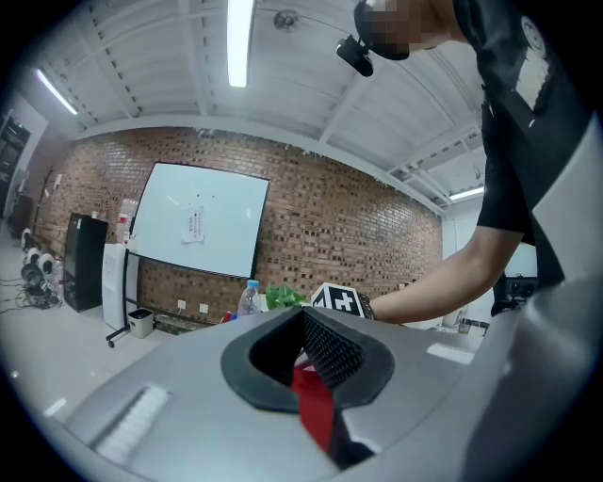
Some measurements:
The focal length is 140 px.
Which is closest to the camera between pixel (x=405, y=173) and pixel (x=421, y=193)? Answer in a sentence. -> Checking pixel (x=405, y=173) against pixel (x=421, y=193), the one with less depth is pixel (x=405, y=173).
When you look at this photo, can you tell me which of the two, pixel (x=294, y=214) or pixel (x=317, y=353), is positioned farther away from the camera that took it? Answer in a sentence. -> Comparing pixel (x=317, y=353) and pixel (x=294, y=214), the more distant object is pixel (x=294, y=214).
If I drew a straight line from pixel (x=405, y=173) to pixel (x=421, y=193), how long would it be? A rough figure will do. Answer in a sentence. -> The segment joining pixel (x=405, y=173) and pixel (x=421, y=193) has a length of 1.0 m.
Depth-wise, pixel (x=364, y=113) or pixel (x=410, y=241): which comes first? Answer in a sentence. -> From the camera's viewpoint, the closer of pixel (x=364, y=113) and pixel (x=410, y=241) is pixel (x=364, y=113).
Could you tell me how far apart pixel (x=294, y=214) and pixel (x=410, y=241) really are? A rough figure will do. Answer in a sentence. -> The actual distance between pixel (x=294, y=214) and pixel (x=410, y=241) is close to 2.1 m.
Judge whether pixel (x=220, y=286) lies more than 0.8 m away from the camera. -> yes
